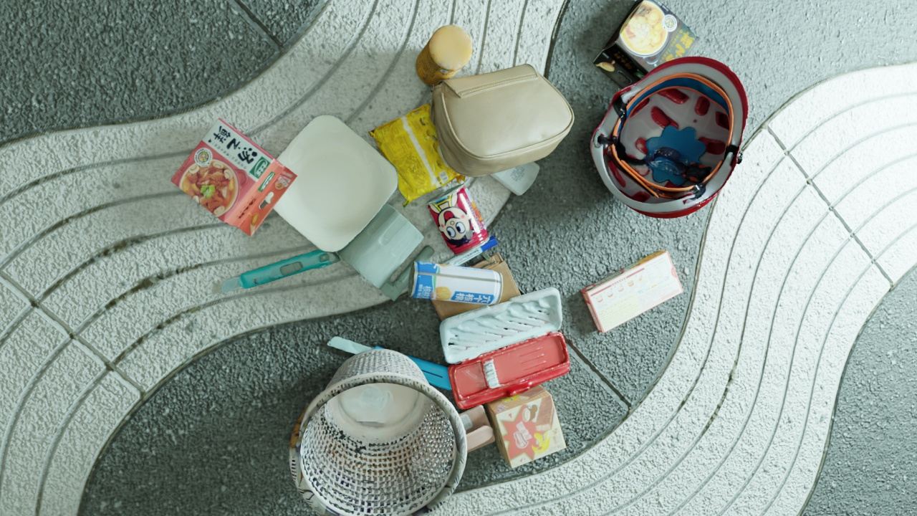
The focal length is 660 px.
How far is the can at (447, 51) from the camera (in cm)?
92.7
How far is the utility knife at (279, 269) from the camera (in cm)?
97.7
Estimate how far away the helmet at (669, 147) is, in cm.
99.8
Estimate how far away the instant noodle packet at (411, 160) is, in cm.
98.5
